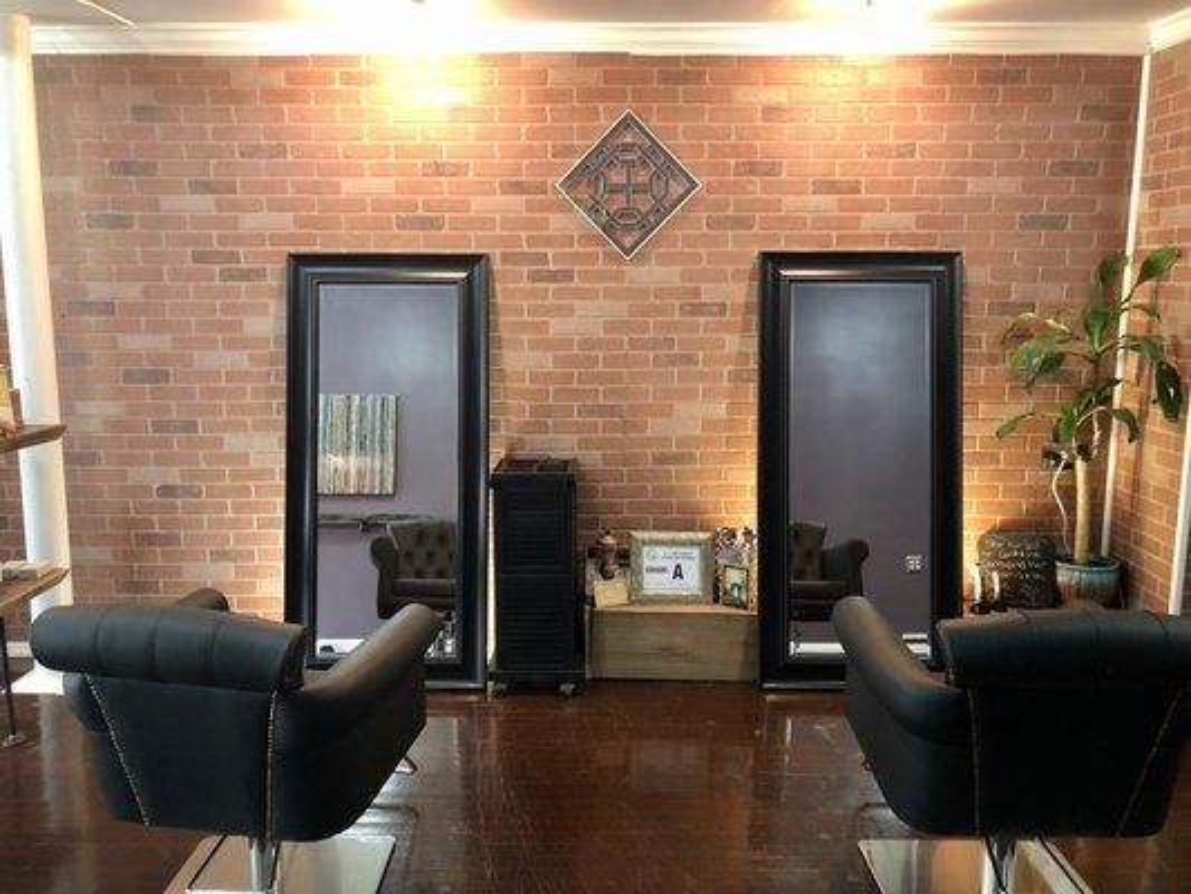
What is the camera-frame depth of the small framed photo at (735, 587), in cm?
435.9
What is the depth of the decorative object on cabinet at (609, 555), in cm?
446.9
